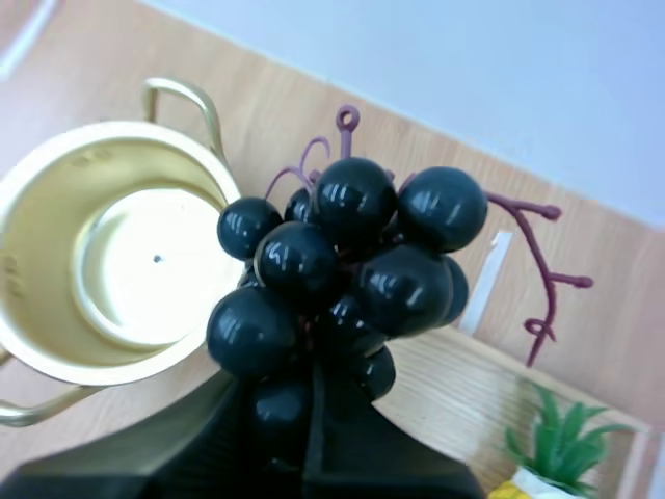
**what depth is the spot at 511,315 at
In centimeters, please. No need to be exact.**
31

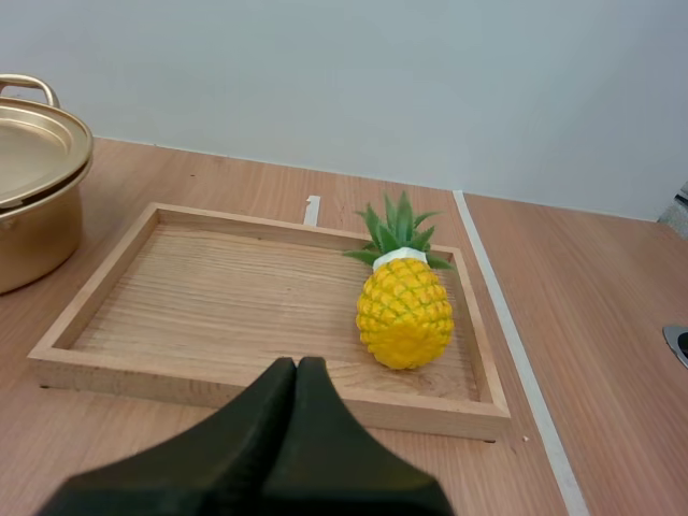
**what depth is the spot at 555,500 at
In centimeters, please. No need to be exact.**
22

